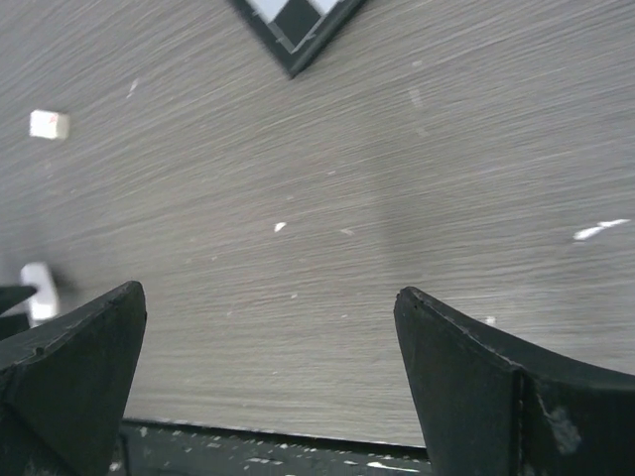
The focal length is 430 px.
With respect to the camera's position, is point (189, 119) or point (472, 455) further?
point (189, 119)

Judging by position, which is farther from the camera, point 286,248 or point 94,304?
point 286,248

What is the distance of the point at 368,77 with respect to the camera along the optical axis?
1.112ft

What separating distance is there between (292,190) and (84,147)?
29.6 centimetres

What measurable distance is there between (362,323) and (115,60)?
392 mm

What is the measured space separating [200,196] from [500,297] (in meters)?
0.280

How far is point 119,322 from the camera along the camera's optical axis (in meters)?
0.119

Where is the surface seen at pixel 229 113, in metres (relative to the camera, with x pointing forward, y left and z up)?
(0.399, 0.083, 0.117)

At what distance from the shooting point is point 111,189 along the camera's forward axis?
48.1 cm

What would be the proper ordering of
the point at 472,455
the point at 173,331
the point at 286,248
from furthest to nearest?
the point at 173,331, the point at 286,248, the point at 472,455

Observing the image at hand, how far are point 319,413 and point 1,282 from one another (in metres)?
0.542

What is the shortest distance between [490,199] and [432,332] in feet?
0.711

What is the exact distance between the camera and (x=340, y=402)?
369mm

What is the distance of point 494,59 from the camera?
0.301 metres

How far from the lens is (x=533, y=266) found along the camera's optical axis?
0.982 ft

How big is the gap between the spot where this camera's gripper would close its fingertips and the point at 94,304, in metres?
0.057

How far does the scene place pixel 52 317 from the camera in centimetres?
51.0

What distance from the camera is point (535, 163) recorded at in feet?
0.966

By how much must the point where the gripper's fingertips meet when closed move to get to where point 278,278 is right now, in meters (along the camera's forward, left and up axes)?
(0.240, 0.019, -0.016)

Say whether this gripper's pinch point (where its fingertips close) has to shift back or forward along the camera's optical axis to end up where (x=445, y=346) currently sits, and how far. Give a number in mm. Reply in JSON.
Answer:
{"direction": "back", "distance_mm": 41}

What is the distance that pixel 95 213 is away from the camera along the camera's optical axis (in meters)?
0.496

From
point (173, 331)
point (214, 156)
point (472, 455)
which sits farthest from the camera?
point (173, 331)

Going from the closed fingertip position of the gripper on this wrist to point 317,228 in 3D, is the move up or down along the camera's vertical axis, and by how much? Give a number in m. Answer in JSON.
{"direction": "up", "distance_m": 0.028}

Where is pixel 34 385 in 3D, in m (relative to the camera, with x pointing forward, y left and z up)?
(0.076, 0.054, -0.028)

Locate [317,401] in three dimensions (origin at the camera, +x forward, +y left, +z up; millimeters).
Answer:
(379, 0, -144)

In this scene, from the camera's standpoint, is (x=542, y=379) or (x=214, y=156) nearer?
(x=542, y=379)

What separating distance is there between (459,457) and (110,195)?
0.482 m
